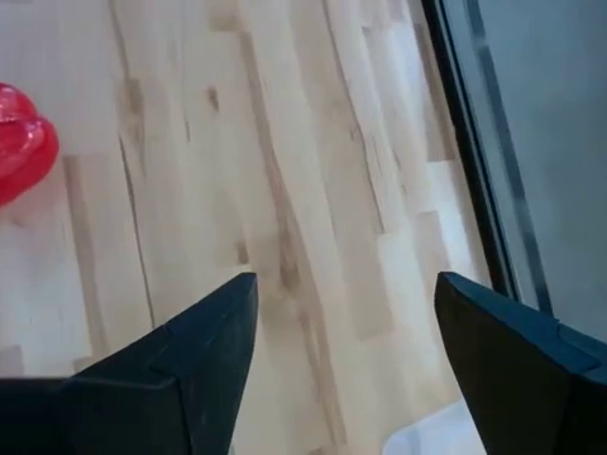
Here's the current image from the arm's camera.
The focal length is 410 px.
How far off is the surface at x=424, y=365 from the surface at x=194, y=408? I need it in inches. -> approx. 15.7 inches
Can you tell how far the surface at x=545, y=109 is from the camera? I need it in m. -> approx. 1.895 meters
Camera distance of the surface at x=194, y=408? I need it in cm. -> approx. 6.5 centimeters
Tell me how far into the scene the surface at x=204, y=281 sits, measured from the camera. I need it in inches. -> approx. 13.9 inches
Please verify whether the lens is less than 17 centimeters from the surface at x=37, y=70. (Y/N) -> N
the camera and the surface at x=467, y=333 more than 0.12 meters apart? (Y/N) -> N
